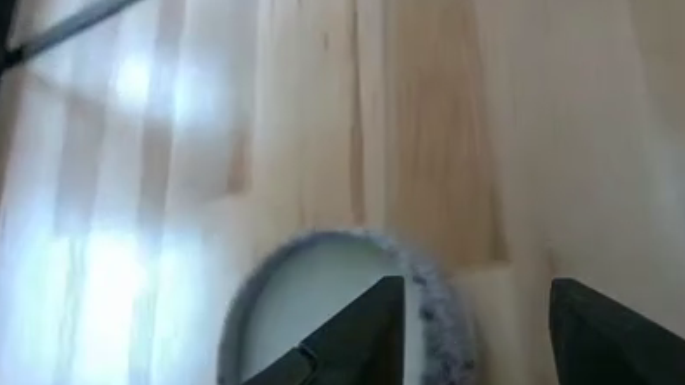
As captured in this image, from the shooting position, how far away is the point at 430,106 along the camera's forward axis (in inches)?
6.81

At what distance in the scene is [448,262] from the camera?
152 mm

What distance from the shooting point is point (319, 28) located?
8.40 inches

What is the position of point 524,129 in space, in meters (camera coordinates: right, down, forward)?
(0.051, -0.018, 0.152)

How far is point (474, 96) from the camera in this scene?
0.165 m

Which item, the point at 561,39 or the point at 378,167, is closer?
the point at 561,39

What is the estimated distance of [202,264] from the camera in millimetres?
208

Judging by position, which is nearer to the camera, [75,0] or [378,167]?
[378,167]

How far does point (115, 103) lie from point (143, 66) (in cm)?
2.1

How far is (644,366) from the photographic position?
0.064 meters

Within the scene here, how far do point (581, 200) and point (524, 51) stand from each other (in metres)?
0.050

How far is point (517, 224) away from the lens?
144 mm

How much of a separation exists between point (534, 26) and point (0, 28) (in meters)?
0.318

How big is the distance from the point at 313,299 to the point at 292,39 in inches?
4.69

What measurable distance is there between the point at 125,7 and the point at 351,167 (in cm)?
17.8

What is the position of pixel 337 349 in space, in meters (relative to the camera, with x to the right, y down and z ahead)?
(0.000, 0.021, 0.075)

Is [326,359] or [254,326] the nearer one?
[326,359]

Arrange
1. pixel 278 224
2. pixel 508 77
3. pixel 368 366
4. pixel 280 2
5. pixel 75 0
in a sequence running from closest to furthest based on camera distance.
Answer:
1. pixel 368 366
2. pixel 508 77
3. pixel 278 224
4. pixel 280 2
5. pixel 75 0

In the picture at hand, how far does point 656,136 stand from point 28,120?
30.1cm

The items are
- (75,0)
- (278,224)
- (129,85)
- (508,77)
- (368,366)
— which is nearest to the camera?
(368,366)

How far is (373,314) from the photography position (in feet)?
0.284

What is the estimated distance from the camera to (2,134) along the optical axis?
0.326 meters

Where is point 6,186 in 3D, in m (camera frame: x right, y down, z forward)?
(-0.164, -0.002, 0.306)
